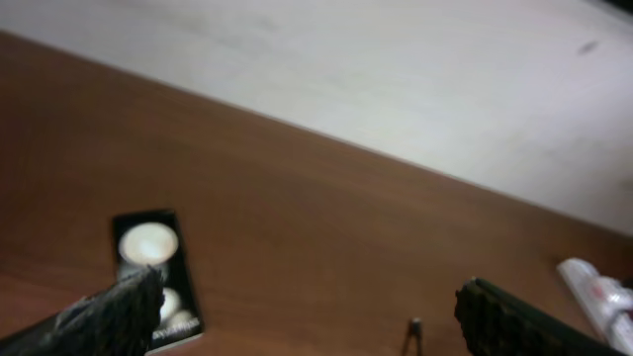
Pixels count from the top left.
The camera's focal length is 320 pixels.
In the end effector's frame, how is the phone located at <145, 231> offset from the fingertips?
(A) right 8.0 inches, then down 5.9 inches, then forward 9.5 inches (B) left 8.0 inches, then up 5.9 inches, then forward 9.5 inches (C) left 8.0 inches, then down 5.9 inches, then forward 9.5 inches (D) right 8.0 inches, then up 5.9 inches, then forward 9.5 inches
C
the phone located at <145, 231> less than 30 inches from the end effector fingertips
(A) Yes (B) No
A
